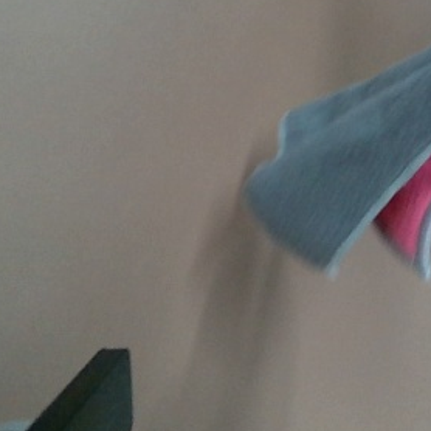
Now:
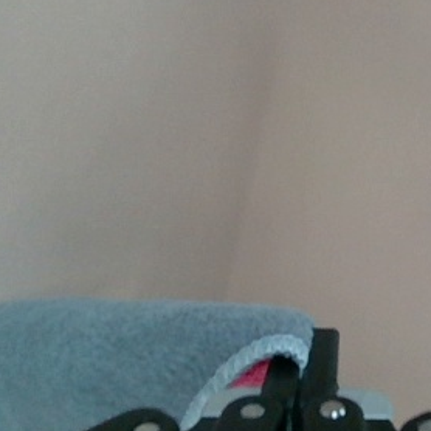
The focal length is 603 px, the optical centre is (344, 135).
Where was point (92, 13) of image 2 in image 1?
out of view
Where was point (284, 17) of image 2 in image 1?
[171, 259]
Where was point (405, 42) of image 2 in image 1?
[331, 287]
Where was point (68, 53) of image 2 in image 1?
out of view
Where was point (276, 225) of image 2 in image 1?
out of view
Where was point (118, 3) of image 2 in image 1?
out of view
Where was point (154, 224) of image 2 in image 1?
out of view
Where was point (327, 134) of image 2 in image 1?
out of view
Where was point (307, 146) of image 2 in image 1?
out of view
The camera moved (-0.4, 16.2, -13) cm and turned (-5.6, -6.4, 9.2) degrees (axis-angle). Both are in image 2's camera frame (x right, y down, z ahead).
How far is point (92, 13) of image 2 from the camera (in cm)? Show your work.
Same point in image 1: out of view, so can't triangulate
Depth by eye ≈ 45.1 cm
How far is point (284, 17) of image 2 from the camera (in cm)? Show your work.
Same point in image 1: (171, 259)
Lens distortion: small
With the camera's turn undone = (171, 259) rotated by (5.6, 6.4, -9.2) degrees = (260, 216)
Disparity in y = 216 − 17 = 199 px
Pixels from centre = 216 − 135 = 81 px
Depth = (focal length × move down − pixels from centre × move ahead) / disparity = (603 × 16.2 − 81 × (-13)) / 199 = (9768.6 − (-1053)) / 199 = 10821.6 / 199 = 54.4 cm
